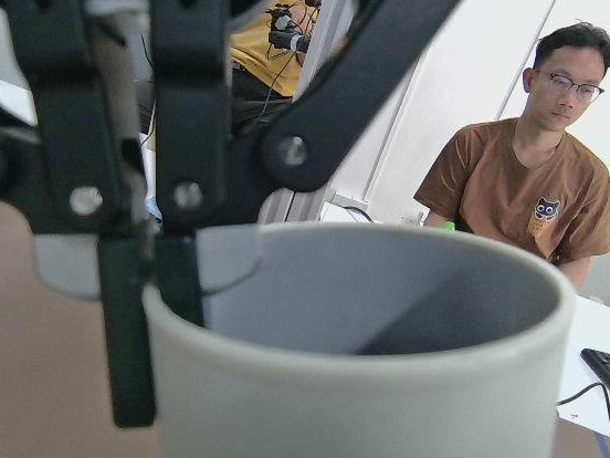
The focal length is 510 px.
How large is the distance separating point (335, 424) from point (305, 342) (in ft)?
0.249

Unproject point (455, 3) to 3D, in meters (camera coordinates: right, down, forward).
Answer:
(0.027, -0.040, 0.091)

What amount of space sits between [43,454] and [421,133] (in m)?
2.253

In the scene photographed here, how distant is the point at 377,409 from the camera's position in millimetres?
71

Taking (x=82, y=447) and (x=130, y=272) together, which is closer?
(x=130, y=272)

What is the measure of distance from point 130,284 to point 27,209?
2.5 cm

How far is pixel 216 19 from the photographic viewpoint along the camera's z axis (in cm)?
8.8

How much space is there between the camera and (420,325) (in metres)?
0.143

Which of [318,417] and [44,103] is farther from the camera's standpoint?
[44,103]

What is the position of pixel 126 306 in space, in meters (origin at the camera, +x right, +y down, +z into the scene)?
(-0.036, 0.016, 0.101)

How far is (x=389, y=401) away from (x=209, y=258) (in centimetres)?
4.2

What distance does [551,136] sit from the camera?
1437mm

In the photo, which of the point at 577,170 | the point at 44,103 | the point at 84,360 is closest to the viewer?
the point at 44,103

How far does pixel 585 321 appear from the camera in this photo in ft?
3.633

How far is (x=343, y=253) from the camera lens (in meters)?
0.145

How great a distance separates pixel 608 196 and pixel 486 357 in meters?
1.643

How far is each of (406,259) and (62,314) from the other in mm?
423

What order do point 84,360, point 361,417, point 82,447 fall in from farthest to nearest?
point 84,360
point 82,447
point 361,417

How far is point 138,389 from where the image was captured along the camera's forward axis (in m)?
0.101

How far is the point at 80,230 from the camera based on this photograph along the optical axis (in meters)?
0.100

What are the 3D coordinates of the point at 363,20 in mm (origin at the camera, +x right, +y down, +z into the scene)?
(10, -37, 92)

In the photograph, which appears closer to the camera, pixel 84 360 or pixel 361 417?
pixel 361 417

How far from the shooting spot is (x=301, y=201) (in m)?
0.521
